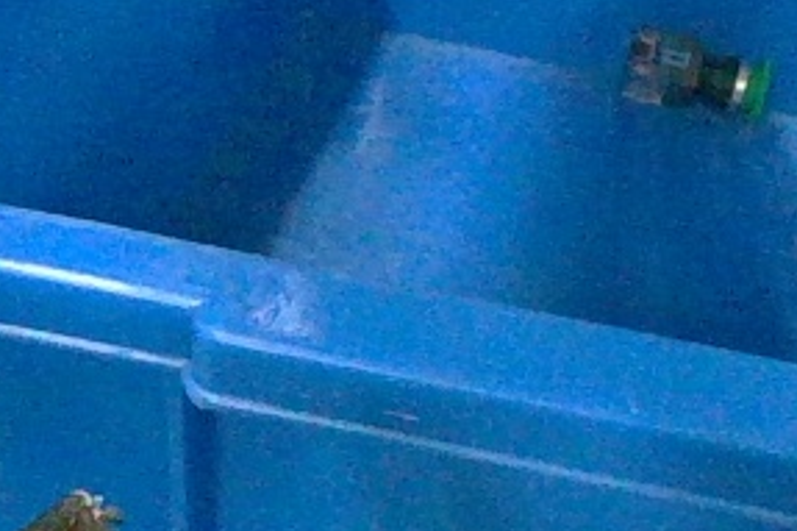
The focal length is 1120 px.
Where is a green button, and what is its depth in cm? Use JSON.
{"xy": [701, 79], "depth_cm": 60.8}
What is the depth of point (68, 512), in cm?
9.4
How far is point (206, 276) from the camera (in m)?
0.178
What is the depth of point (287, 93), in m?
0.579
